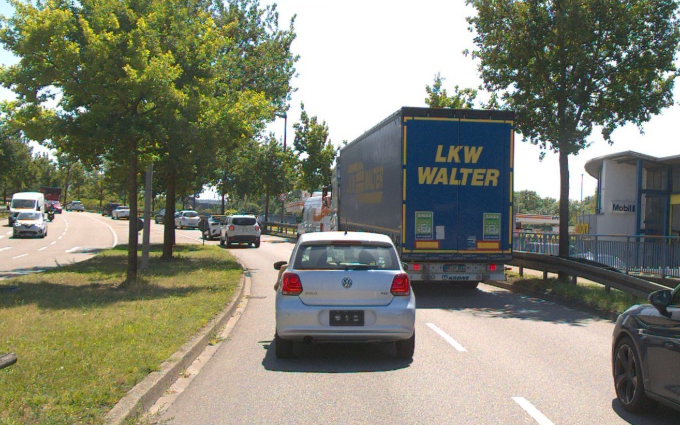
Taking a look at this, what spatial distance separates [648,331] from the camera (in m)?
6.73

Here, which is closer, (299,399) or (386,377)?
(299,399)

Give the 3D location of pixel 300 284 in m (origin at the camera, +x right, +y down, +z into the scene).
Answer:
(-0.44, 0.78, 9.48)

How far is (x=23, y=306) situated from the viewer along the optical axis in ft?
48.2

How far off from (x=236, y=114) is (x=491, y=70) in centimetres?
699

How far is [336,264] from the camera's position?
1112 cm

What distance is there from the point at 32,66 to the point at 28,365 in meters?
10.7

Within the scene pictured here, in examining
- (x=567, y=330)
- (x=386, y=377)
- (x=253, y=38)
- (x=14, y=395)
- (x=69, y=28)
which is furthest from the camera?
(x=253, y=38)

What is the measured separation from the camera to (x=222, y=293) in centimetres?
1635

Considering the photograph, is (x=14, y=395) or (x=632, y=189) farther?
(x=632, y=189)

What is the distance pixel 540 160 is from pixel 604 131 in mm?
2192

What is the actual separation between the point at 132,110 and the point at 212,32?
9.41 feet

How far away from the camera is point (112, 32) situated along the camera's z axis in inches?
712

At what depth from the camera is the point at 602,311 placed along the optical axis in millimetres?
14667

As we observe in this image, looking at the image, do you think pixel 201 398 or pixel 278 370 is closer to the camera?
pixel 201 398

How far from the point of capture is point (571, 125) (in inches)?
768

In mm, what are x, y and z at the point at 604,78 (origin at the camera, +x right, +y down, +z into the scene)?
(6419, -3099, 19948)

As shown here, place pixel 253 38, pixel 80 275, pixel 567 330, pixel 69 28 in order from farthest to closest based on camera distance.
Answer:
pixel 253 38
pixel 80 275
pixel 69 28
pixel 567 330

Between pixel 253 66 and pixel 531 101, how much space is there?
1165cm

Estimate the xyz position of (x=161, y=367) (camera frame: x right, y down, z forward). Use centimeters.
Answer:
(-173, 144, 824)

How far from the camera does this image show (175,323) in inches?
457

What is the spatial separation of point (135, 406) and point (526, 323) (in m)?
8.26

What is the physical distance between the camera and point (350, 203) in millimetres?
28507
